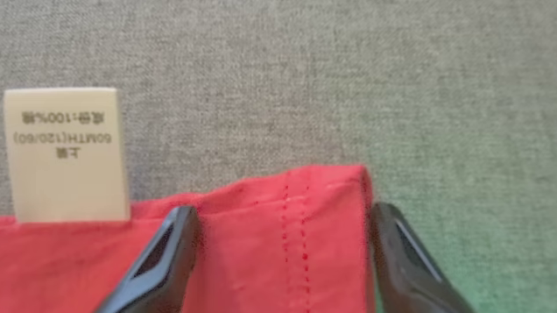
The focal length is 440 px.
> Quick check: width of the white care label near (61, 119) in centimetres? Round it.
~3 cm
